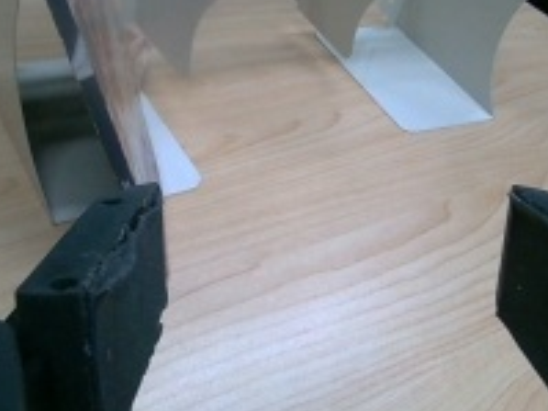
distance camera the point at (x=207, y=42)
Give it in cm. approx. 43.8 centimeters
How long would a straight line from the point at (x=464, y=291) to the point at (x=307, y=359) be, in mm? approx. 101 millimeters
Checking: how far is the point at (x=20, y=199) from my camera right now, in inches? approx. 11.6 inches
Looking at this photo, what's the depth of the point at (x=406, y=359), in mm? approx. 276 millimeters
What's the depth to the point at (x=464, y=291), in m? approx. 0.314 meters
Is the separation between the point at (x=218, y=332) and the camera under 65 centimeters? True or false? true
